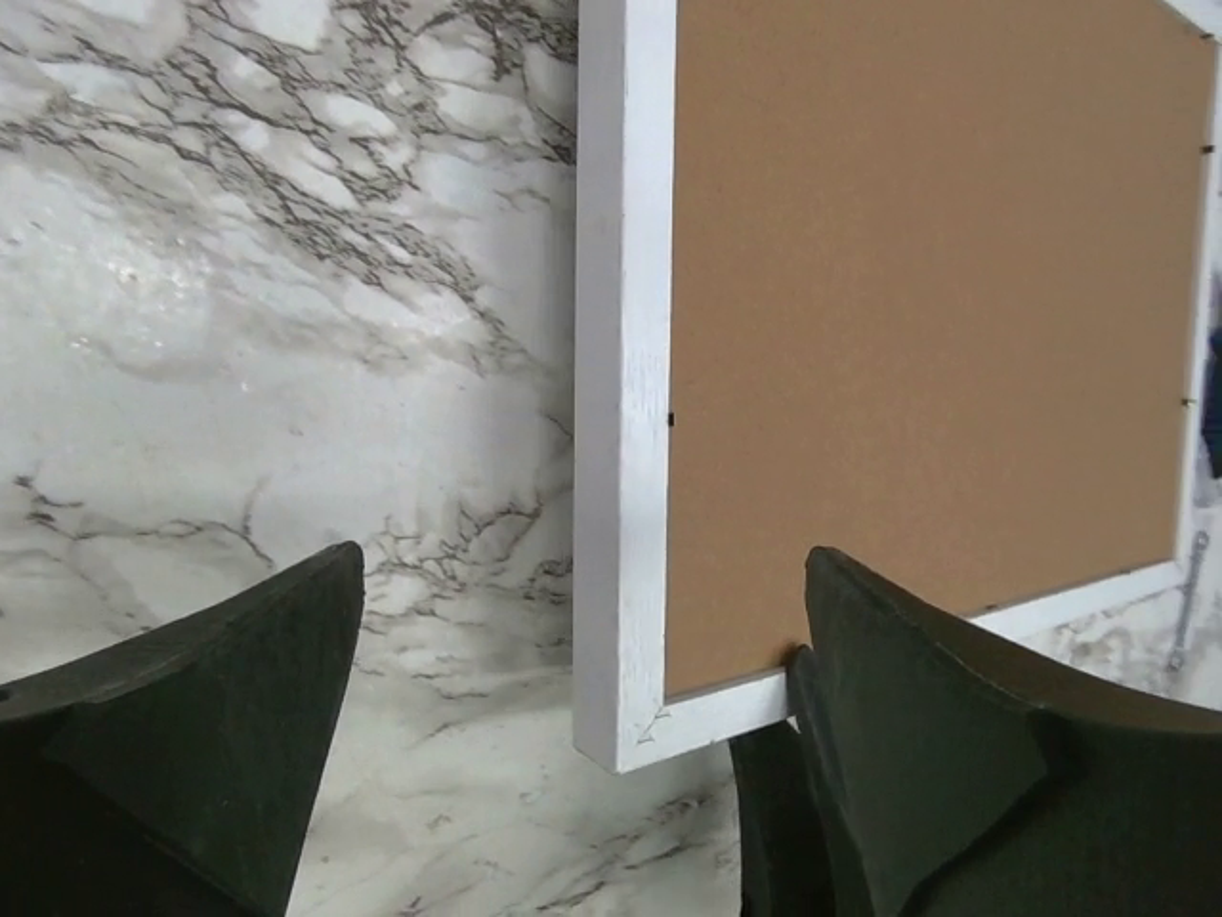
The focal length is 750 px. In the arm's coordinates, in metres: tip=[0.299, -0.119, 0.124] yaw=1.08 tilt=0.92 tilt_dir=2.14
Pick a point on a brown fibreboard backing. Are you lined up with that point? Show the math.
Brown fibreboard backing: at (940, 195)
Spot straight below the gripper: (411, 494)
Offset right in the picture: about 0.210 m
Offset up in the picture: about 0.112 m
Picture right, in the arm's axes = (cos(yaw), sin(yaw)) = (cos(1.08), sin(1.08)) = (0.471, 0.882)
Picture up, in the arm's axes = (-sin(yaw), cos(yaw)) = (-0.882, 0.471)
Move = offset right * picture right + offset up * picture up = 0.210 * (0.471, 0.882) + 0.112 * (-0.882, 0.471) = (0.000, 0.238) m
Goal = tip + move = (0.299, -0.119) + (0.000, 0.238) = (0.299, 0.119) m
Length of the move = sqrt(0.000^2 + 0.238^2) = 0.238 m
Lined up (within 0.02 m)? 0.238 >= 0.02, so no
